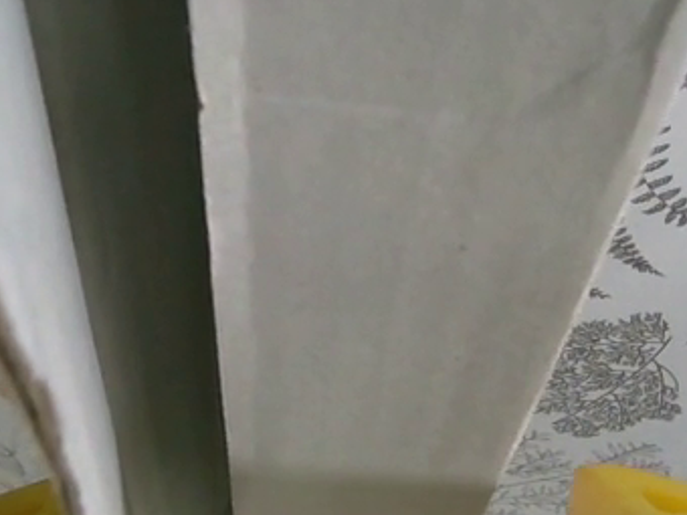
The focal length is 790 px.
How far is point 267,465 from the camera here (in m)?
0.08

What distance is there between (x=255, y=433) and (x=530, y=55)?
46mm

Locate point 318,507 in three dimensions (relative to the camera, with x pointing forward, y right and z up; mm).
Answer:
(87, -3, -27)

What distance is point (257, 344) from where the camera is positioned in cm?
6.7

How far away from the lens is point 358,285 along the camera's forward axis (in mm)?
61

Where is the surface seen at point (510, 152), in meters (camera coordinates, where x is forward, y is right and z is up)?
(0.052, 0.011, 0.007)

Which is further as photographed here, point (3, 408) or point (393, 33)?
point (3, 408)

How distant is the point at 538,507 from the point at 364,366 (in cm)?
30.8

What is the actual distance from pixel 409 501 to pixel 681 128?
0.476 ft

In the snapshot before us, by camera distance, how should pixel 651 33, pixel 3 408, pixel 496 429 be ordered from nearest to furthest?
pixel 651 33
pixel 496 429
pixel 3 408

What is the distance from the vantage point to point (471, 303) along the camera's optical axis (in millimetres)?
61

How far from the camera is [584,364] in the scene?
0.880ft

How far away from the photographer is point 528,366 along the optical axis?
66mm

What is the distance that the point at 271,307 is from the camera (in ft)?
0.21

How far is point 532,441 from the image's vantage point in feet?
1.02

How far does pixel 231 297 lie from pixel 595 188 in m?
0.03

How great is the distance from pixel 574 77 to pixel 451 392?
3.2 centimetres

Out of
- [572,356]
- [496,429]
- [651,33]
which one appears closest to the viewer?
[651,33]

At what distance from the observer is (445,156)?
52 millimetres

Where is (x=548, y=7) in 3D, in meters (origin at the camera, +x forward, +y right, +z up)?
(0.045, 0.012, 0.014)

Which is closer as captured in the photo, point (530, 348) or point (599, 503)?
point (530, 348)
